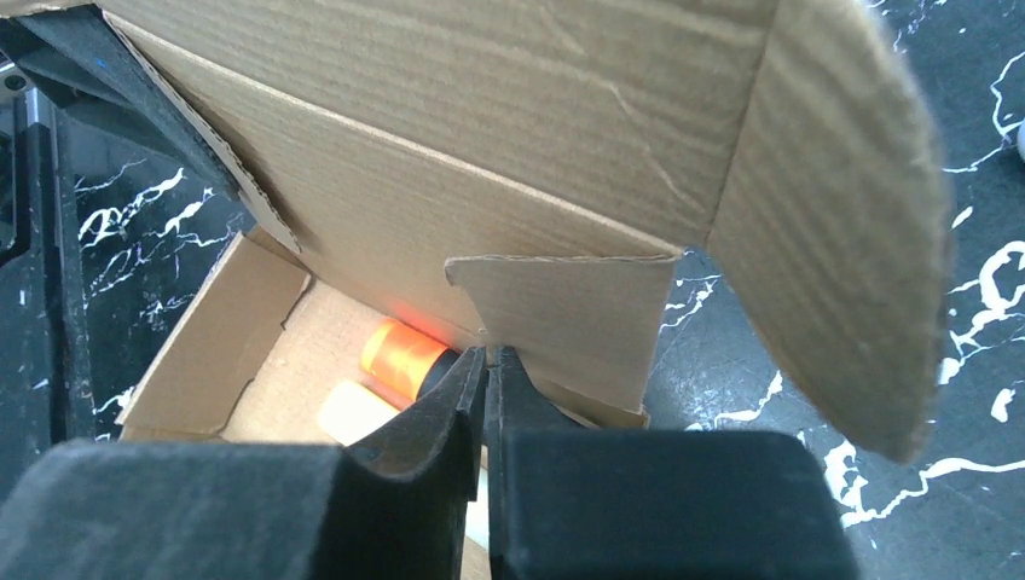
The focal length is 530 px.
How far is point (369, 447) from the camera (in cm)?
7.8
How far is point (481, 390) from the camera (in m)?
0.120
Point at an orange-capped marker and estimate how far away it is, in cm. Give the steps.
Location: (407, 359)
Opposite edges: (388, 387), (422, 334)
Size in pixels = √((422 - 388)² + (387 - 334)²) = 63 px
Physical size ≈ 2.7 cm
Distance = focal length × physical size / size in pixels = 530 × 2.7 / 63 = 22.7 cm
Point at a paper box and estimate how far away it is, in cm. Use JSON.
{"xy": [488, 154], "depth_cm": 9.7}
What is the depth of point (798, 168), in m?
0.062
